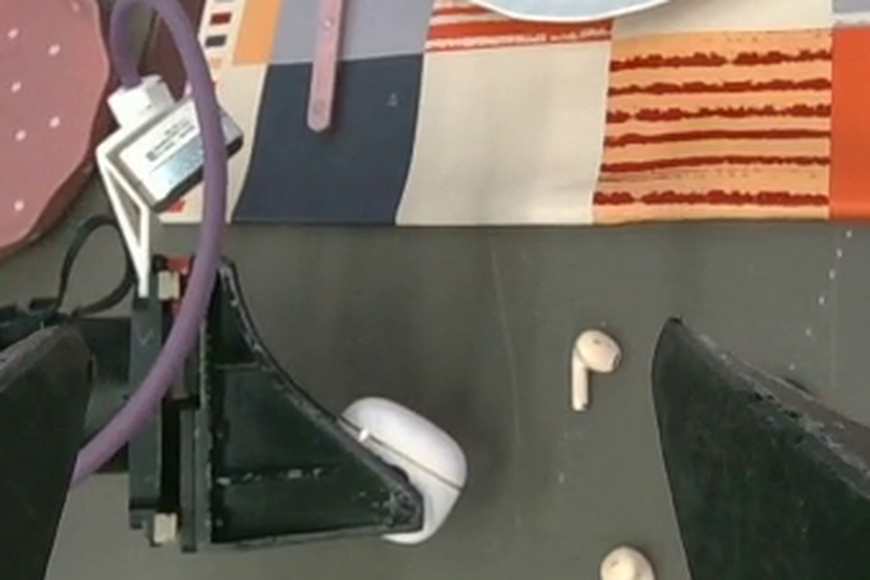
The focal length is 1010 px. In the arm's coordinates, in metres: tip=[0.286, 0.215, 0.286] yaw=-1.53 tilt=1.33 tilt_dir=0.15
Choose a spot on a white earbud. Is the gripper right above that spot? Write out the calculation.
White earbud: pixel (627, 571)
Where the gripper would land: (684, 545)
Offset right in the image ≈ -0.020 m
Offset up in the image ≈ -0.009 m
Image right, in the arm's axes = (cos(yaw), sin(yaw)) = (cos(-1.53), sin(-1.53)) = (0.041, -0.999)
Image up, in the arm's axes = (-sin(yaw), cos(yaw)) = (0.999, 0.041)
Move = offset right × image right + offset up × image up = -0.020 × (0.041, -0.999) + (-0.009) × (0.999, 0.041) = (-0.010, 0.020) m
Goal = tip + move = (0.286, 0.215) + (-0.010, 0.020) = (0.276, 0.235) m
Length of the move = √((-0.010)² + 0.020²) = 0.022 m
Lined up (within 0.02 m)? 0.022 ≥ 0.02, so no
